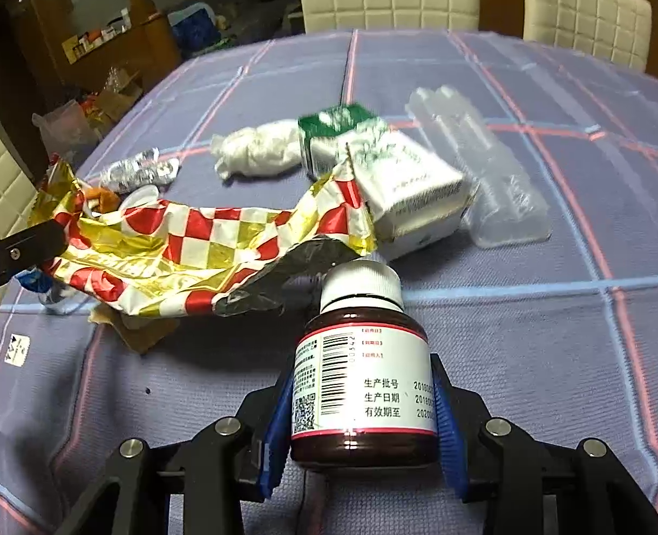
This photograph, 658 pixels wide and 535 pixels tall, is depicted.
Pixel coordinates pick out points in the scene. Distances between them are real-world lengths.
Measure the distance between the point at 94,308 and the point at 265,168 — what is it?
0.464 ft

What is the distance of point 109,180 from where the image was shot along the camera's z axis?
9.38 inches

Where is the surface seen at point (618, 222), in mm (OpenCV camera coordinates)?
(193, -34, 160)

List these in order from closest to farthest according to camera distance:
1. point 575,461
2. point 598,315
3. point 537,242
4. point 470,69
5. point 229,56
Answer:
point 575,461
point 598,315
point 537,242
point 470,69
point 229,56

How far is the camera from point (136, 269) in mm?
132

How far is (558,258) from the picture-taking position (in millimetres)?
152

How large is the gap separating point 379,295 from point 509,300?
8.0 centimetres

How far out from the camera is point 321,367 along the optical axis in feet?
0.284

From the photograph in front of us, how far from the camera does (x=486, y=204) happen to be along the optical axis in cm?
16.0

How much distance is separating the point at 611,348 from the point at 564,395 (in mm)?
40

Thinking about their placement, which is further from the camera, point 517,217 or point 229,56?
point 229,56

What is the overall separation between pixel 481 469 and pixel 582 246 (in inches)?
6.31

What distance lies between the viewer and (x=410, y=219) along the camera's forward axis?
0.141 meters

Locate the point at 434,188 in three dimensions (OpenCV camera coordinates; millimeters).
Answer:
(47, -36, 141)

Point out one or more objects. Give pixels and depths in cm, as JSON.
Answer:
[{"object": "brown bottle", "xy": [364, 387], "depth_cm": 8.1}]

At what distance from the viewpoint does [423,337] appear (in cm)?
9.7

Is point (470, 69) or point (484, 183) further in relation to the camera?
point (470, 69)

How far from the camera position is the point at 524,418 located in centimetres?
11.0
